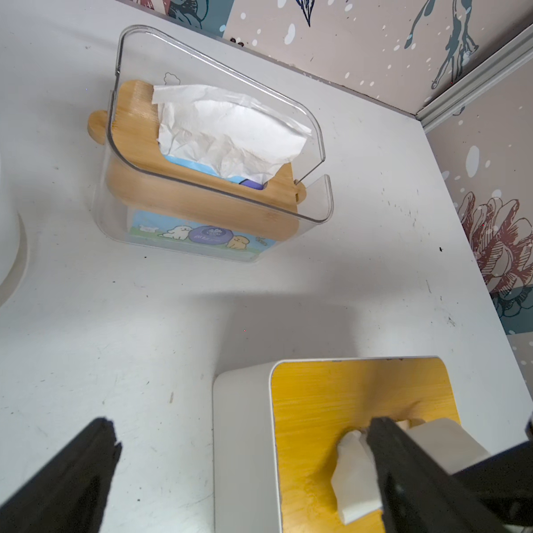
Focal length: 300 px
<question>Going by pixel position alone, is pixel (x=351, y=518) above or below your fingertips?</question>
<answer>Below</answer>
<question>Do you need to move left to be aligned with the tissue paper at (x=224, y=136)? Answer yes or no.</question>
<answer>Yes</answer>
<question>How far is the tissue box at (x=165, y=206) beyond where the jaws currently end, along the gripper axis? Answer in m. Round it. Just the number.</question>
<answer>0.15</answer>
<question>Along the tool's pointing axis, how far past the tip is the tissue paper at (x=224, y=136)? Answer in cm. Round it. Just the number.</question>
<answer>18</answer>
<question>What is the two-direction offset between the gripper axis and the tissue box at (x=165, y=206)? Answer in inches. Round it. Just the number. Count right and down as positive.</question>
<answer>-2, -1</answer>
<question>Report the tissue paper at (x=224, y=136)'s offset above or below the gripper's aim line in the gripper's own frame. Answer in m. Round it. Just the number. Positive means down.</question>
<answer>-0.06</answer>
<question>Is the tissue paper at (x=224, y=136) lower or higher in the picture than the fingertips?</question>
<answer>Higher</answer>
